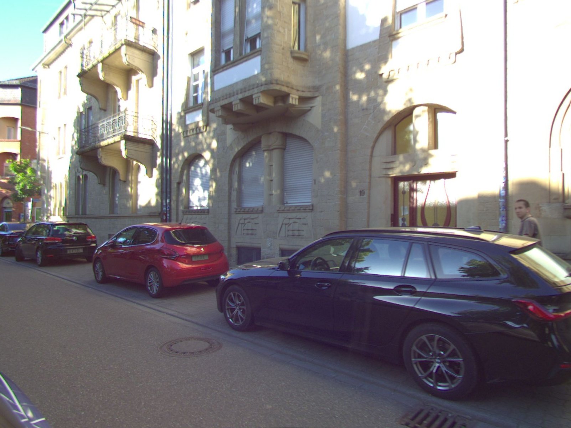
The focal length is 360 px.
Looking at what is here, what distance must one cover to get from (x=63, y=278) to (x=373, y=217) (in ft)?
27.8

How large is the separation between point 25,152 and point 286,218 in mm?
38996

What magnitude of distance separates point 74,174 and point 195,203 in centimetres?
1093

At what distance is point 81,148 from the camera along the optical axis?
63.1ft

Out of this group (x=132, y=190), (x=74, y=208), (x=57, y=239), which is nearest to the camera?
(x=57, y=239)

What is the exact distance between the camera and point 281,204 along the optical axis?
31.6 feet

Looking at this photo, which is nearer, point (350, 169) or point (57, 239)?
point (350, 169)

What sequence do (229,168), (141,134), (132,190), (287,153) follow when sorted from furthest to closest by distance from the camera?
(132,190)
(141,134)
(229,168)
(287,153)

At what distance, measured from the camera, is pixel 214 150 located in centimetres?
1185

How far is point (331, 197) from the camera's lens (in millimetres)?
8298

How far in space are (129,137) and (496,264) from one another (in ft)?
43.3

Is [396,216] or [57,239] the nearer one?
[396,216]

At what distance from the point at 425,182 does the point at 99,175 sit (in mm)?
15084

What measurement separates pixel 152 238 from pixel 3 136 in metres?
40.6

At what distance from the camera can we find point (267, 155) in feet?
32.4

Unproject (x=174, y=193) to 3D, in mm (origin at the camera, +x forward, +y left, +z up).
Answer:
(13503, 4177, 770)

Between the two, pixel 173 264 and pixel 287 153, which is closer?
pixel 173 264

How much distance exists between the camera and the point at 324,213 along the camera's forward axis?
8.43 meters

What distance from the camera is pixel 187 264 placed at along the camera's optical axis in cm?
712

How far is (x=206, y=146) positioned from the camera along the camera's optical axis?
39.9ft

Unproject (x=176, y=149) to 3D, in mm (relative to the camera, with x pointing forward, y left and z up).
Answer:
(13516, 4120, 2350)

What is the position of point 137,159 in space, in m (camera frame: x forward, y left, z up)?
(13.66, 5.63, 2.01)

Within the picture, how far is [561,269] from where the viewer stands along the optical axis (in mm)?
2953
